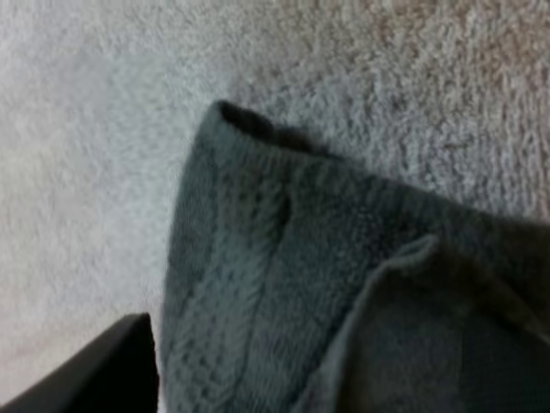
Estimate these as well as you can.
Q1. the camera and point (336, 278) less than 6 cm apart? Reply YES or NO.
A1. NO

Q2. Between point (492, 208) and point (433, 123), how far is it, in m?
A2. 0.030 m

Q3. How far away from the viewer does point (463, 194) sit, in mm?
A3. 154 mm

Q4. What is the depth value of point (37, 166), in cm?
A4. 27.7 cm

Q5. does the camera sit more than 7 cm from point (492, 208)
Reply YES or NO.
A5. YES

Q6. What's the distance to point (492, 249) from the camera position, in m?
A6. 0.116 m

